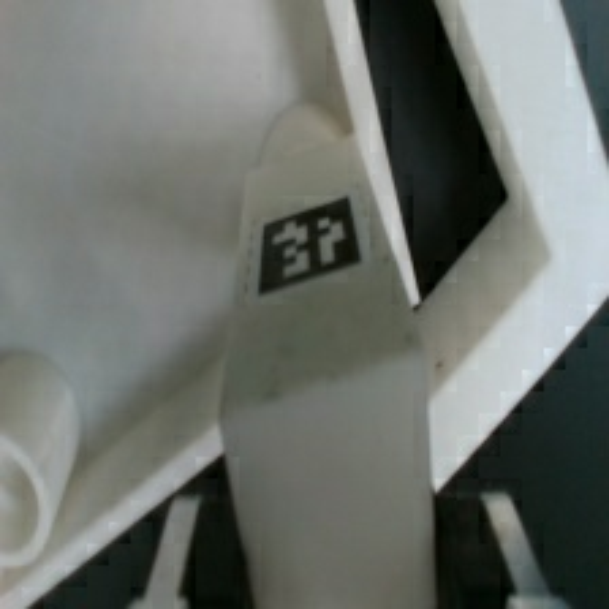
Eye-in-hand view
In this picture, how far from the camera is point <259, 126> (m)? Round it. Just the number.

0.14

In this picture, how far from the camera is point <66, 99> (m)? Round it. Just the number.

0.14

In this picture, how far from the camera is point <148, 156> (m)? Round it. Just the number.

0.14

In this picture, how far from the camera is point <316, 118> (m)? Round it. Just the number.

0.14

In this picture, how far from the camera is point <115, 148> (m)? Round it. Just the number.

0.14

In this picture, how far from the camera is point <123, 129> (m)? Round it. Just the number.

0.14

